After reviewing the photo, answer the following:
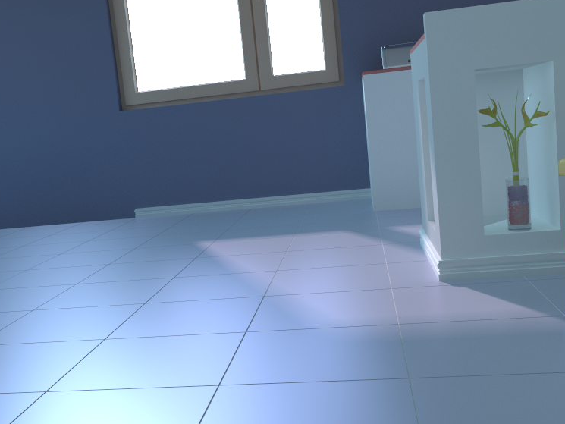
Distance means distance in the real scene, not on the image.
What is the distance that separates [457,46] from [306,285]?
86 centimetres

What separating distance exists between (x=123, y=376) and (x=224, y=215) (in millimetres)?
2653

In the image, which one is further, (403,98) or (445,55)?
(403,98)

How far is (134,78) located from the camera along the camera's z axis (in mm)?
4386

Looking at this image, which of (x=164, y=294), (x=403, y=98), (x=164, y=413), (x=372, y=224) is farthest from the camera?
(x=403, y=98)

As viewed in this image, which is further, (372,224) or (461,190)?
(372,224)

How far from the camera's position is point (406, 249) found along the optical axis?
102 inches

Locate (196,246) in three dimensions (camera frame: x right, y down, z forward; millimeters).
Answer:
(-398, 162, 3103)

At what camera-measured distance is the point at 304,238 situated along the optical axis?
10.0 ft

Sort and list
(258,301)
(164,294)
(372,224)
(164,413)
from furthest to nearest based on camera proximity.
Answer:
1. (372,224)
2. (164,294)
3. (258,301)
4. (164,413)

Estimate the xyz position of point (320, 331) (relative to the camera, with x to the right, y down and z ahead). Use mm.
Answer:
(94, 300, 1693)

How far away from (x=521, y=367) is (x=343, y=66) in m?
3.07

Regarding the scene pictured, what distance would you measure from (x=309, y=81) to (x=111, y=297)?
2411 mm

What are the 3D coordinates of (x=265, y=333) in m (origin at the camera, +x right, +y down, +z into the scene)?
(-0.04, 0.31, 1.72)

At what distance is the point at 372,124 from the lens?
143 inches

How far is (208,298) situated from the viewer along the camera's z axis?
2.13 metres

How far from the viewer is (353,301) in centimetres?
194

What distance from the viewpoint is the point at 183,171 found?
14.4ft

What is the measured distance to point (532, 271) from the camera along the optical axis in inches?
80.7

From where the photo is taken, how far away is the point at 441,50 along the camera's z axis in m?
2.00

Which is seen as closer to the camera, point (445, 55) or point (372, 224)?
point (445, 55)

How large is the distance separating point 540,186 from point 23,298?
1.81 metres

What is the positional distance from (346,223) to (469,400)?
2163mm
